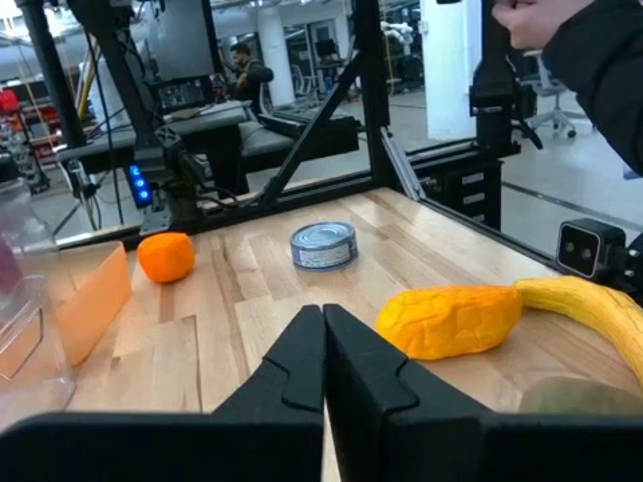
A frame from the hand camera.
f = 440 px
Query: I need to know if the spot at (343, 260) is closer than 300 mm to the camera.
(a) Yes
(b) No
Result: (b)
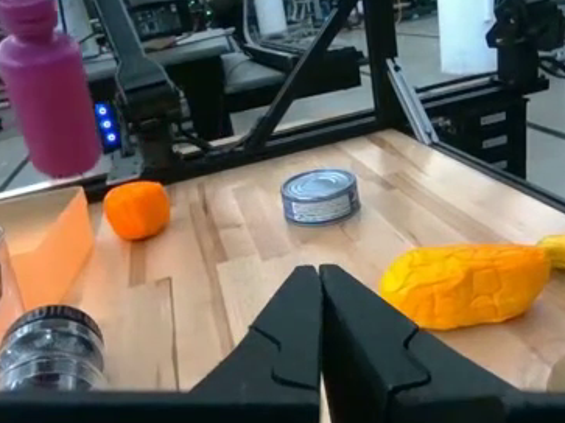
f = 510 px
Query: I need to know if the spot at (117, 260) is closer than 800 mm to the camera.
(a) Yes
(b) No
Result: (a)
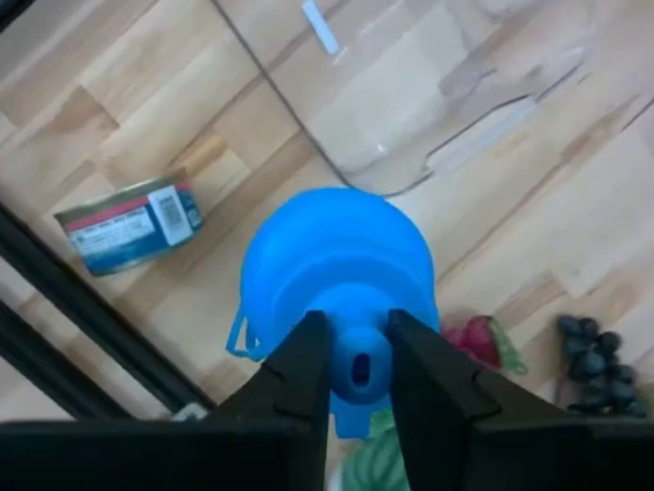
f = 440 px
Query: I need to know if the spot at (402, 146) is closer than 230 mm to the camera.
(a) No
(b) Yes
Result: (a)
